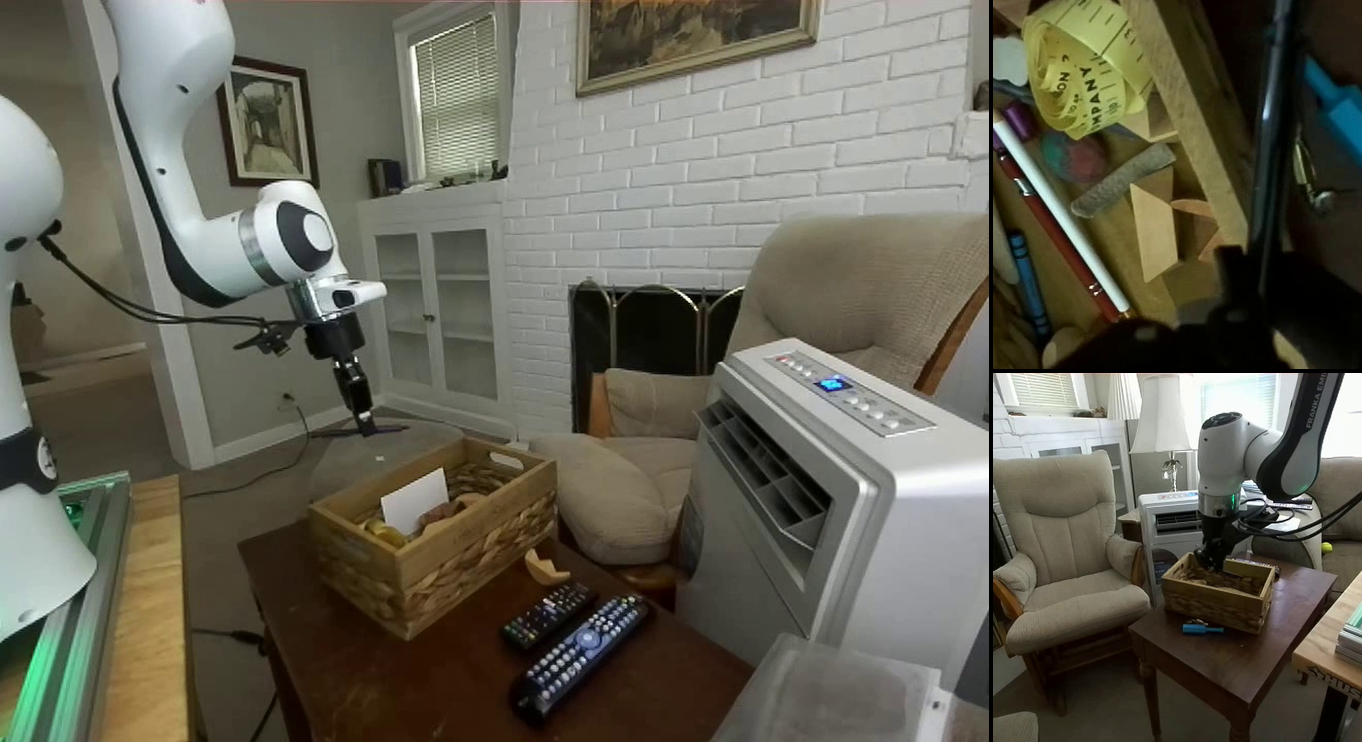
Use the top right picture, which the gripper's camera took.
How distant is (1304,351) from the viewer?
0.479 ft

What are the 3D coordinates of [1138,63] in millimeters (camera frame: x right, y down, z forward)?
(-18, -55, 293)

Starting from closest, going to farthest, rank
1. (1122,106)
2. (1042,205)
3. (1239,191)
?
1. (1239,191)
2. (1122,106)
3. (1042,205)

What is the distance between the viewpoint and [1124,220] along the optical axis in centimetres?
37.3

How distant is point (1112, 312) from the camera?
1.295 feet

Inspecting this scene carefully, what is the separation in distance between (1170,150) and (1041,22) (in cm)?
9.8

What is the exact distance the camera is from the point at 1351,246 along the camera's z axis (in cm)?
38.6

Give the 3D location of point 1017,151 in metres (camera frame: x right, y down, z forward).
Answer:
(-0.087, -0.018, 0.341)

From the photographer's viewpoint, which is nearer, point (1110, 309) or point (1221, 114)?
point (1221, 114)

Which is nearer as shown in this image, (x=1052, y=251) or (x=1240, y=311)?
(x=1240, y=311)

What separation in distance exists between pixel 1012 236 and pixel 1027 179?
0.134ft

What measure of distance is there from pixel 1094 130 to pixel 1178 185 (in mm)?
66

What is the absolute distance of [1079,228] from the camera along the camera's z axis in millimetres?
370

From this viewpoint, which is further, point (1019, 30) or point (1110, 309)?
point (1110, 309)

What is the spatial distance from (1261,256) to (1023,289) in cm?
27.5

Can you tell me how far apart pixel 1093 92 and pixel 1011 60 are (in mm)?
60

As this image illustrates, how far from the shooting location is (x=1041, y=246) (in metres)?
0.387

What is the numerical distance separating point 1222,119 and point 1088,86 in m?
0.066

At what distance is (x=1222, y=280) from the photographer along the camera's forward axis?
0.153 metres

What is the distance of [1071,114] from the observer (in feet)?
1.007

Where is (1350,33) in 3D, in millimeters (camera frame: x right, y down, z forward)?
(87, -76, 328)

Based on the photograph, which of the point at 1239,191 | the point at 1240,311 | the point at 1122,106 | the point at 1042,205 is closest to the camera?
the point at 1240,311

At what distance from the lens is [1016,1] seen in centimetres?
31.0
